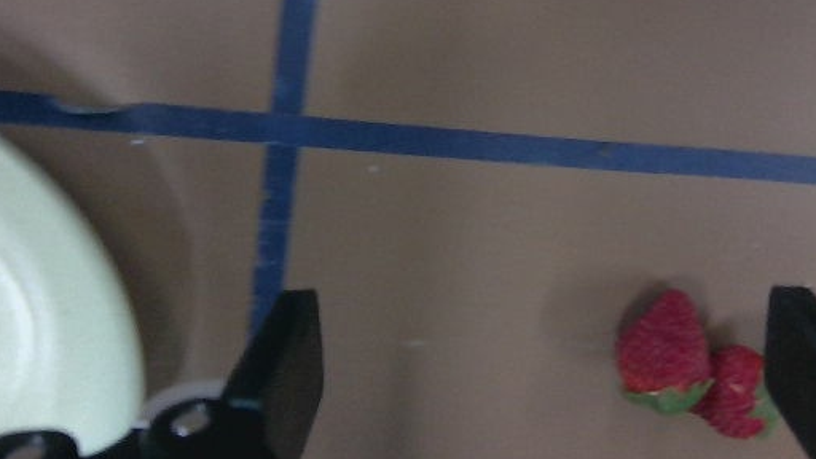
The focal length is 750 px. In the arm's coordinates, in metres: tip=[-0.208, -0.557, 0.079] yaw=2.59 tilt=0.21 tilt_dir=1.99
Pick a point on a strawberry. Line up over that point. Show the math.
Strawberry: pixel (663, 365)
Where the gripper would land: (484, 171)
Offset right in the picture: about 0.053 m
Offset up in the picture: about -0.064 m
Picture right, in the arm's axes = (cos(yaw), sin(yaw)) = (cos(2.59), sin(2.59)) = (-0.852, 0.524)
Picture up, in the arm's axes = (-sin(yaw), cos(yaw)) = (-0.524, -0.852)
Move = offset right * picture right + offset up * picture up = 0.053 * (-0.852, 0.524) + (-0.064) * (-0.524, -0.852) = (-0.012, 0.082) m
Target = tip + move = (-0.208, -0.557) + (-0.012, 0.082) = (-0.220, -0.475) m
Distance to move = sqrt((-0.012)^2 + 0.082^2) = 0.083 m
Lined up to begin with (within 0.02 m)? 0.083 >= 0.02, so no
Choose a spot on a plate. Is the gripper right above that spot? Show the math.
Plate: pixel (51, 337)
Where the gripper would land: (484, 171)
Offset right in the picture: about -0.133 m
Offset up in the picture: about -0.040 m
Picture right, in the arm's axes = (cos(yaw), sin(yaw)) = (cos(2.59), sin(2.59)) = (-0.852, 0.524)
Picture up, in the arm's axes = (-sin(yaw), cos(yaw)) = (-0.524, -0.852)
Move = offset right * picture right + offset up * picture up = -0.133 * (-0.852, 0.524) + (-0.040) * (-0.524, -0.852) = (0.134, -0.036) m
Target = tip + move = (-0.208, -0.557) + (0.134, -0.036) = (-0.074, -0.593) m
Distance to move = sqrt(0.134^2 + (-0.036)^2) = 0.139 m
Lined up (within 0.02 m)? 0.139 >= 0.02, so no
